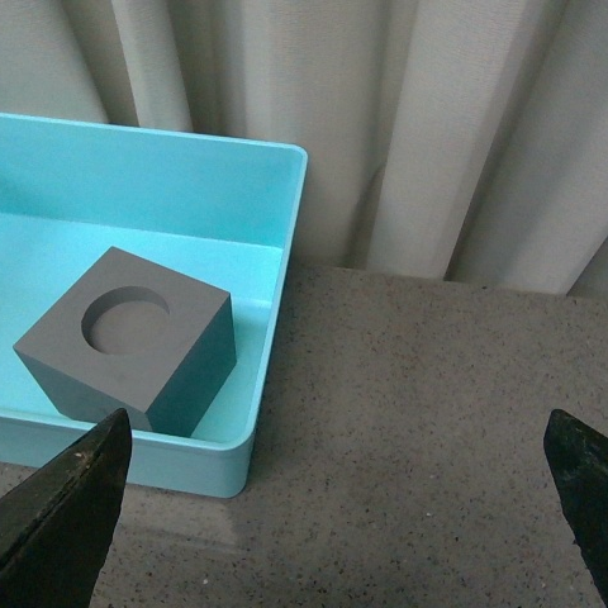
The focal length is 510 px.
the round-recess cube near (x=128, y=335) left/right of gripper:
Left
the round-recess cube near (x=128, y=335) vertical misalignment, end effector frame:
91 millimeters down
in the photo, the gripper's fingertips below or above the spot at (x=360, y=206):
Below
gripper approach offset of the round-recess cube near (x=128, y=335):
173 millimeters
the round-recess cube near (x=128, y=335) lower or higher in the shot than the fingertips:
Higher
